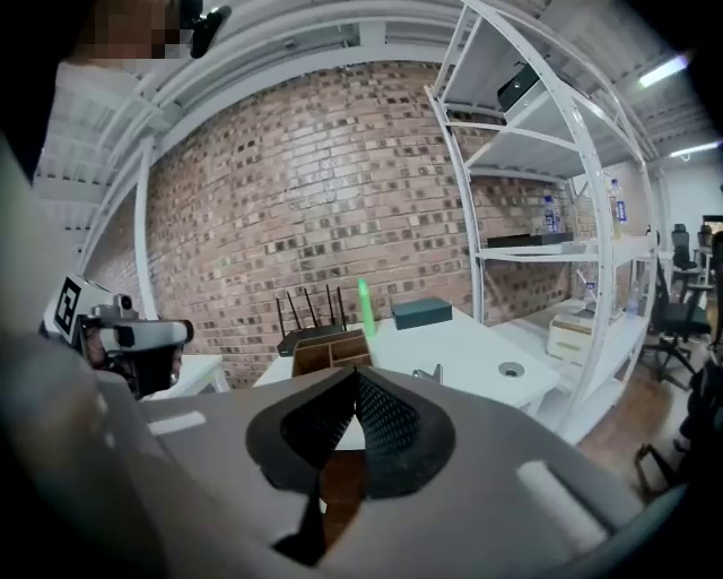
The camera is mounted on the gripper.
Prompt: What's the depth of the container at [331, 353] in this frame?
A) 25.2 cm
B) 39.9 cm
Response: B)

Prompt: does the surface at [266, 248] sit further than 110 cm away from the lens
A) Yes
B) No
Response: B)

Prompt: Quick one: depth of the surface at [284, 267]?
A) 48.3 cm
B) 17.2 cm
C) 28.8 cm
D) 81.1 cm
Response: D)

